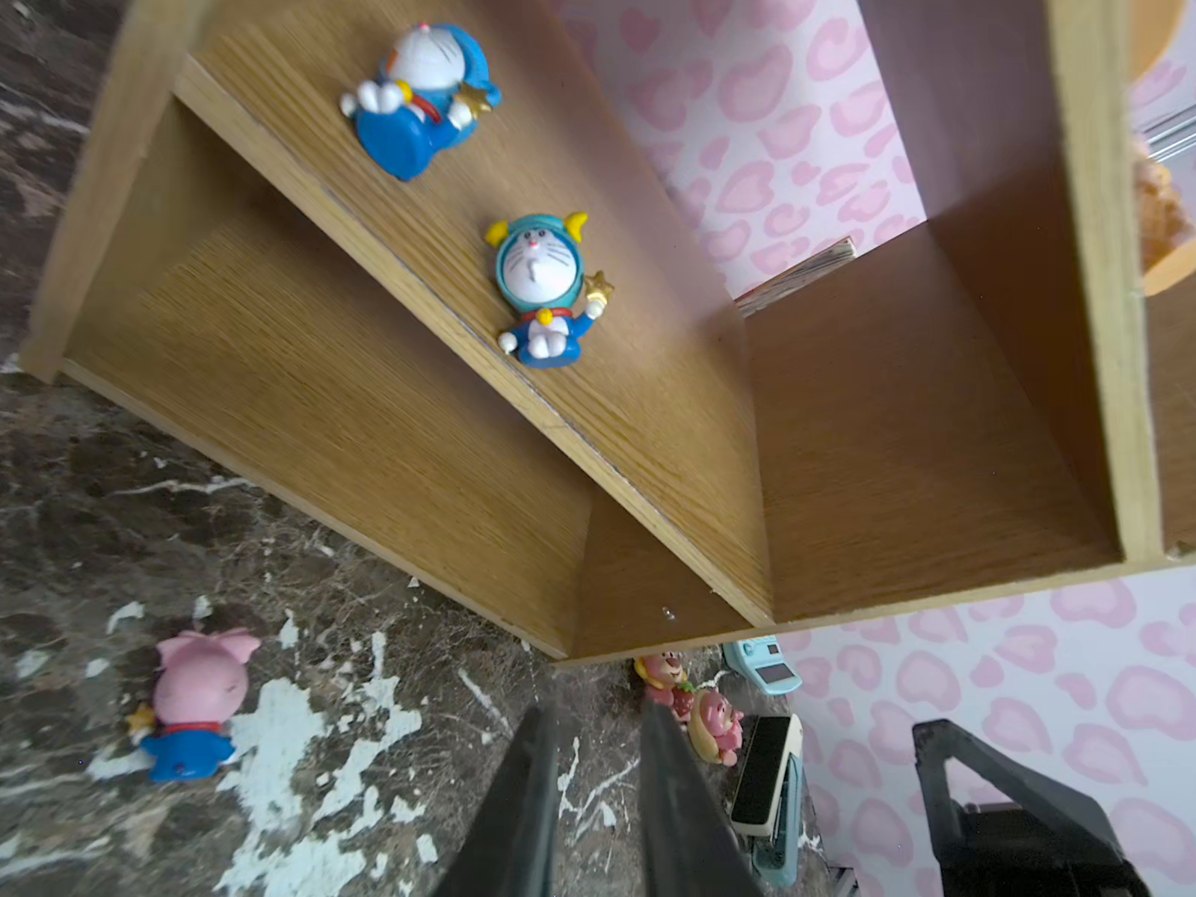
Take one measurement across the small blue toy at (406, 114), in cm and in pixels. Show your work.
Actual size: about 4.7 cm
Endpoints: (368, 153), (478, 44)
Size in pixels = sqrt((478 - 368)^2 + (153 - 44)^2) = 155 px
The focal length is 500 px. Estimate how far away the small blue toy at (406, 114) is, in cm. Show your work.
Depth = focal length * actual size / size in pixels = 500 * 4.7 / 155 = 15.2 cm
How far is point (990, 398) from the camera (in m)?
0.26
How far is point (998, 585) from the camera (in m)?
0.22
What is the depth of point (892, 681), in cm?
69.0
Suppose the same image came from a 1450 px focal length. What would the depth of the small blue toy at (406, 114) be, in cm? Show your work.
Depth = focal length * actual size / size in pixels = 1450 * 4.7 / 155 = 44.0 cm
